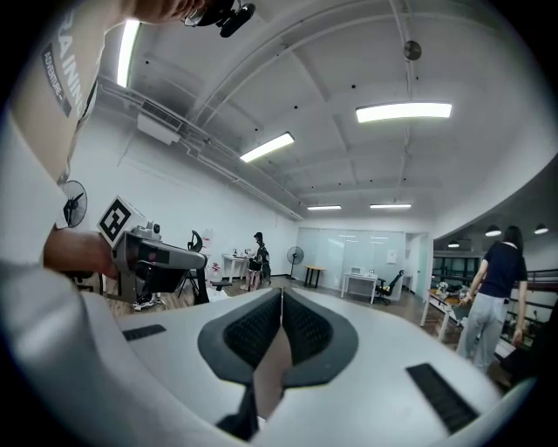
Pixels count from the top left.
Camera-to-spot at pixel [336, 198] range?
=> 510 centimetres
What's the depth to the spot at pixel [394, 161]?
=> 256 centimetres
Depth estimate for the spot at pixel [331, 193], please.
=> 462 centimetres
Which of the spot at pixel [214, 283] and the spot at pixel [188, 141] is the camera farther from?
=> the spot at pixel [188, 141]
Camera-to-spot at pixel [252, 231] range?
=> 430 centimetres
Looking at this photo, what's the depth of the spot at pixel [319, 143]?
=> 283 centimetres
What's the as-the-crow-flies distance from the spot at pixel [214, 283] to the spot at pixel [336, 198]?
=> 509 centimetres
